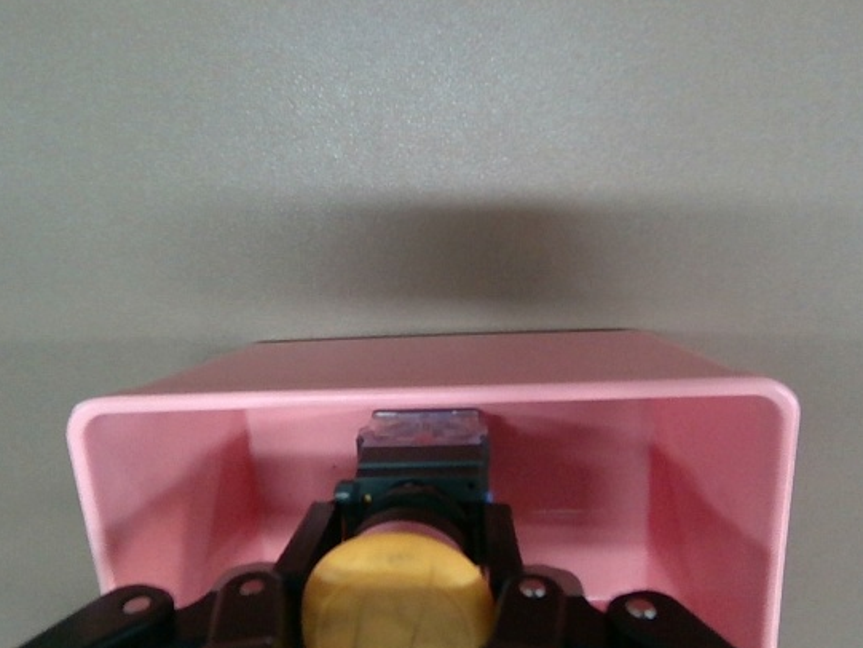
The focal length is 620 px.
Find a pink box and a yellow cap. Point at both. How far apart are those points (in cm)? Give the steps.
Pink box: at (643, 457), depth: about 19.4 cm
Yellow cap: at (398, 605), depth: about 11.3 cm
Difference across the image: about 7.1 cm
Depth difference = 19.4 - 11.3 = 8.1 cm
Straight-line distance = sqrt(difference across the image^2 + depth difference^2) = sqrt(7.1^2 + 8.1^2) = 10.8 cm
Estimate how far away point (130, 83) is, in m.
0.175
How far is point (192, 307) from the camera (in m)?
0.189
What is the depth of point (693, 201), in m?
0.178
